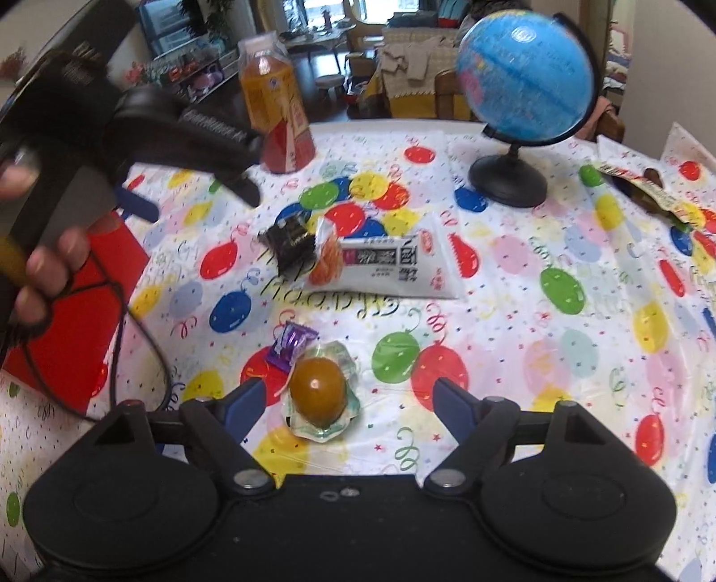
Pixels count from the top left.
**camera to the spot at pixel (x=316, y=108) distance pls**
Maybe 233.6 cm.

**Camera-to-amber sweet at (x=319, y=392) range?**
Close to 20.2 cm.

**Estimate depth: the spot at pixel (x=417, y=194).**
Looks like 34.3 cm.

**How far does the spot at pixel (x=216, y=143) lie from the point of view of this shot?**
It's 14.0 cm away.

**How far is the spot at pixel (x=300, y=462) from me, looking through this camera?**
It's roughly 20.3 cm from the lens.

